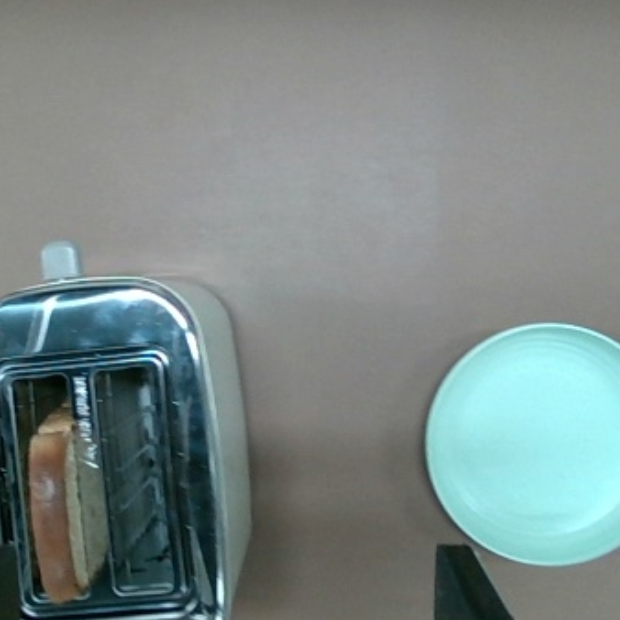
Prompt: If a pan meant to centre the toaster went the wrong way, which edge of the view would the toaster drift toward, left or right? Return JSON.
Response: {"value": "left"}

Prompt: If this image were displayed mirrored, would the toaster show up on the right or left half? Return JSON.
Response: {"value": "right"}

